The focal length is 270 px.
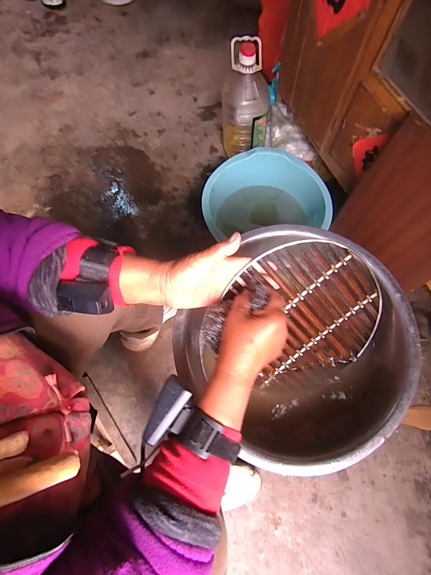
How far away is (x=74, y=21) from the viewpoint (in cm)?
150.7

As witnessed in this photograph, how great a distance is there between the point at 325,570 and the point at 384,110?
3.574 ft

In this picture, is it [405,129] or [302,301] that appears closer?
[302,301]

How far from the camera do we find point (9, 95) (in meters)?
1.34

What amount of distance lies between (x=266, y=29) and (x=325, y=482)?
1.53 metres

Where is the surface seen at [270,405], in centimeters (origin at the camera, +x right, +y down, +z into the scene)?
(9.5, 19.9, 43.3)

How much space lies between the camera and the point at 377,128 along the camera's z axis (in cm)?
62.5

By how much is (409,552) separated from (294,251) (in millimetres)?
832

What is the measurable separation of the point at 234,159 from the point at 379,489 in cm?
103.1

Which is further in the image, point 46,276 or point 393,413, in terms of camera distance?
point 393,413

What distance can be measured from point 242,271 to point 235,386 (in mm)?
153

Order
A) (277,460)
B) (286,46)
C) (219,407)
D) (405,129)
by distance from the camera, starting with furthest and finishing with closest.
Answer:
(286,46)
(405,129)
(277,460)
(219,407)

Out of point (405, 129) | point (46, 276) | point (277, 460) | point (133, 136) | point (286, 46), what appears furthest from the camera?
point (133, 136)

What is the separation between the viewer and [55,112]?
1257 mm

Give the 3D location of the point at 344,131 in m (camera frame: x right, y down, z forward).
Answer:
(0.352, -0.414, 0.719)

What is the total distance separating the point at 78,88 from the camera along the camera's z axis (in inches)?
51.96

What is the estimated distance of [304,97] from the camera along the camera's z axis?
33.12 inches

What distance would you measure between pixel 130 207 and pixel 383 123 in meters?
0.83

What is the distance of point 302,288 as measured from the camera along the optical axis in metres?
0.39

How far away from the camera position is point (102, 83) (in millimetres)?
1299

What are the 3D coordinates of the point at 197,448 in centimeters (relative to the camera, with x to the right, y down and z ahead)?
(-1.6, 15.7, 25.5)

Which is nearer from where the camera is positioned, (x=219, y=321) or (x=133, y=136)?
(x=219, y=321)

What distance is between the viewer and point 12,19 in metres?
1.57
